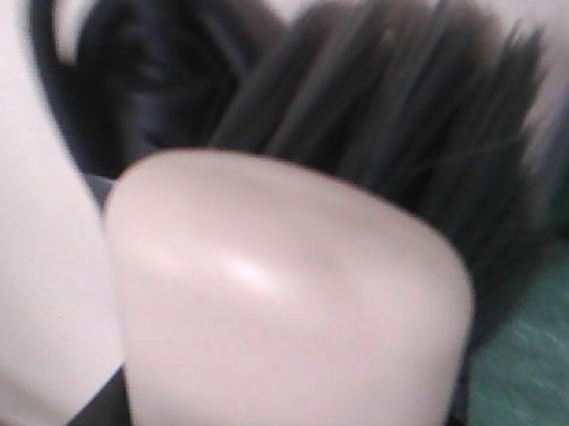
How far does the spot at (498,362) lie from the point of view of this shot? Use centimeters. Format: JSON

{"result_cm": 13.7}

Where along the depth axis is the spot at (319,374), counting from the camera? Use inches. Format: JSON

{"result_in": 3.1}

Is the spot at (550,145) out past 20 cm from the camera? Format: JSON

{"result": false}

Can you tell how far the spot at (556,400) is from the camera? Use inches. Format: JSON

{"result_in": 5.4}

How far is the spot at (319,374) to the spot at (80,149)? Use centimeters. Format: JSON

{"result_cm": 8.1}

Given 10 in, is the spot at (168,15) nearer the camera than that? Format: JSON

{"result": true}

